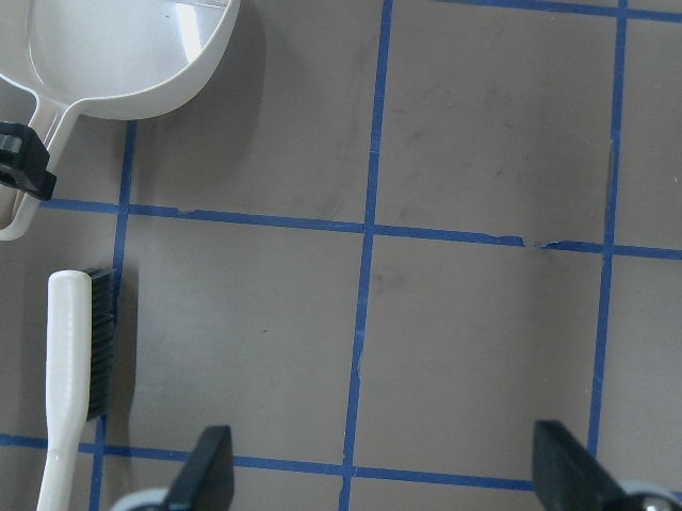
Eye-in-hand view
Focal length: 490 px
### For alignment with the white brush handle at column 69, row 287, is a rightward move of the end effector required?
No

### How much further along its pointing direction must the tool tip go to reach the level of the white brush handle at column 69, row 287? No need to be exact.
Around 28 cm forward.

